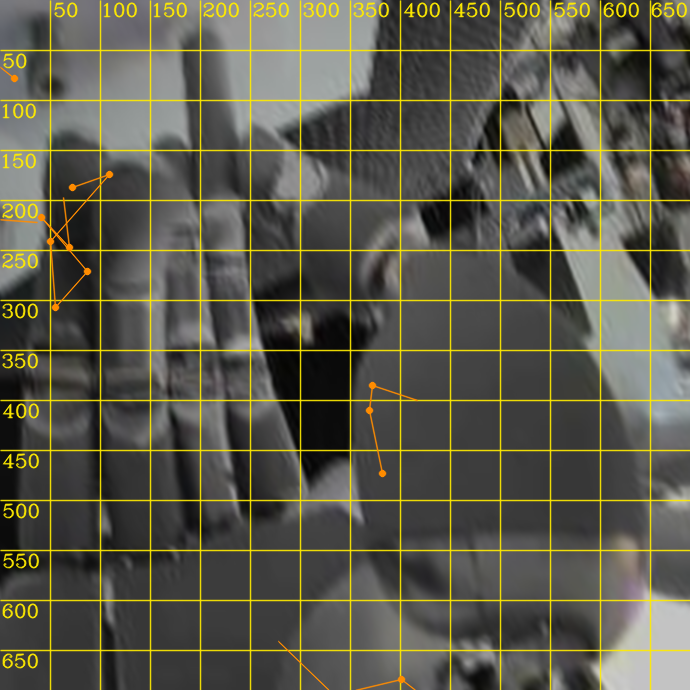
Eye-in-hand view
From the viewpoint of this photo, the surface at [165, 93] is 14.0 centimeters away.
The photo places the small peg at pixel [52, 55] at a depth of 7.7 centimeters.
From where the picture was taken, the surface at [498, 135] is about 121.7 centimeters away.
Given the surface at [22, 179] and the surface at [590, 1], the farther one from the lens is the surface at [590, 1].
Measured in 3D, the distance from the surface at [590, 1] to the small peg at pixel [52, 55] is 262.3 centimeters.
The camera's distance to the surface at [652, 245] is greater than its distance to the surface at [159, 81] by 218.8 centimeters.
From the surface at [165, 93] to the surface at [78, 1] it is 6.0 centimeters.
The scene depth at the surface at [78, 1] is 8.0 centimeters.
